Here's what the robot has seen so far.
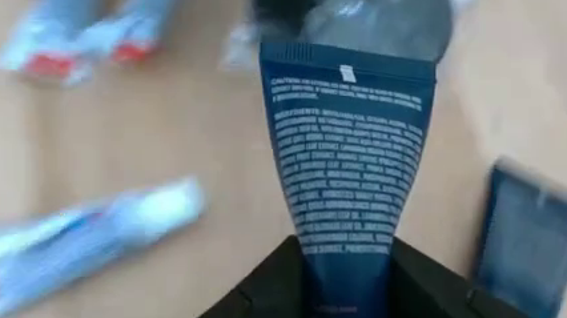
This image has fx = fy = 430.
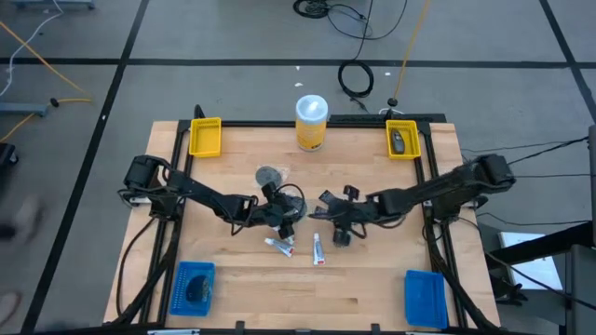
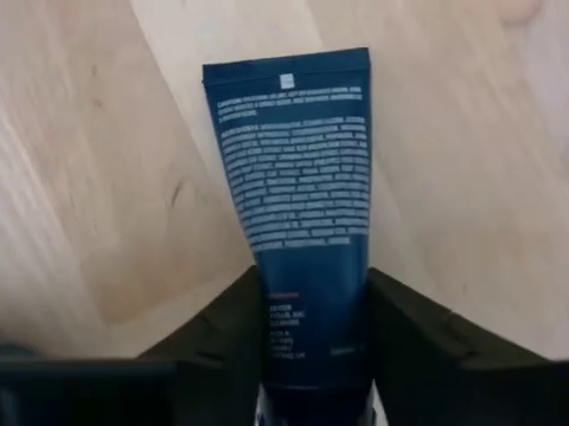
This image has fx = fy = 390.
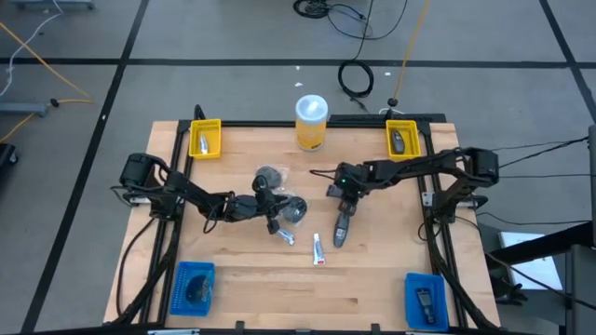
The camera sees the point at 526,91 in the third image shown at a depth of 109 millimetres.
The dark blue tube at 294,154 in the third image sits 92 millimetres from the camera.
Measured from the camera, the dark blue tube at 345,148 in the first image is 80 millimetres away.
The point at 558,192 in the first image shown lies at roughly 186 millimetres from the camera.
